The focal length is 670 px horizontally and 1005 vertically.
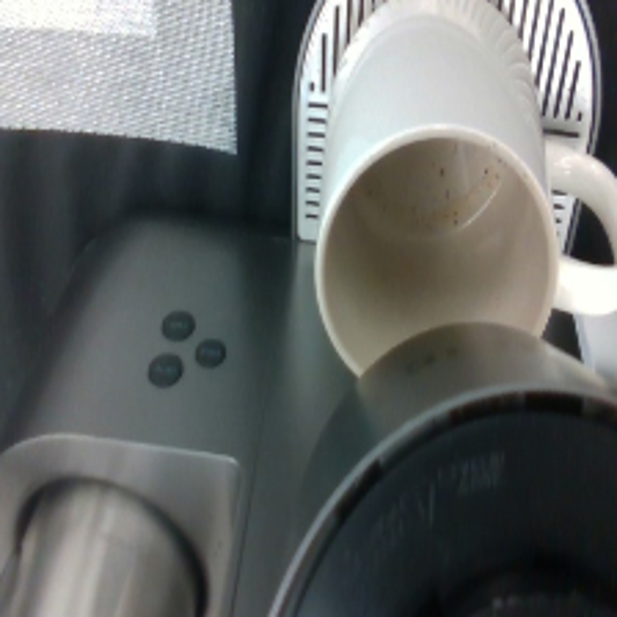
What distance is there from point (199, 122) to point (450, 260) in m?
0.15

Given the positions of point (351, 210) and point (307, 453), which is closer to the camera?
point (307, 453)

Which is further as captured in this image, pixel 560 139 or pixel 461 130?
pixel 560 139

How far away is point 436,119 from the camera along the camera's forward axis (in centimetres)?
24.5

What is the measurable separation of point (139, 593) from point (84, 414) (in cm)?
5.8

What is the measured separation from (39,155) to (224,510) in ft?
0.64

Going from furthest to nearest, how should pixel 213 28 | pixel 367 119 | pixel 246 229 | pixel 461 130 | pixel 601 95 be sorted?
1. pixel 246 229
2. pixel 213 28
3. pixel 601 95
4. pixel 367 119
5. pixel 461 130

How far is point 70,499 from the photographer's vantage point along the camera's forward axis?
313 millimetres

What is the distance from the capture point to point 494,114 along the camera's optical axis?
256mm

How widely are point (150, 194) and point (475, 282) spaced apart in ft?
0.64

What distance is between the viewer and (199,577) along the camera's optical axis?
32.8cm

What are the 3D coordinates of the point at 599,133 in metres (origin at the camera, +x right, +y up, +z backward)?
(0.138, 0.058, -0.336)

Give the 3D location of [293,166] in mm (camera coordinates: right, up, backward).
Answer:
(-14, 52, -367)

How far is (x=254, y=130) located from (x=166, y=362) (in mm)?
105

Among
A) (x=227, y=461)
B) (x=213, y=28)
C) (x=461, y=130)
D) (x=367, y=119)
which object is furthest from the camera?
(x=213, y=28)

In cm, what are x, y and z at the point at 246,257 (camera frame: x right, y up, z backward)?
(-4.0, 1.9, -37.1)

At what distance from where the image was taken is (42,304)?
44.7cm

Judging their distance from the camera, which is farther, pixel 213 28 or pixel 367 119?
pixel 213 28

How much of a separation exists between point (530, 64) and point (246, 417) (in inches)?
6.77

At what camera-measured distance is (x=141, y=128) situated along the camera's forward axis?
0.39 metres

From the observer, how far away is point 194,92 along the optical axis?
373 millimetres

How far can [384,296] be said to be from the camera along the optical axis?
0.33 meters

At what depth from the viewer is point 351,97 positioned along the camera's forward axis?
294mm
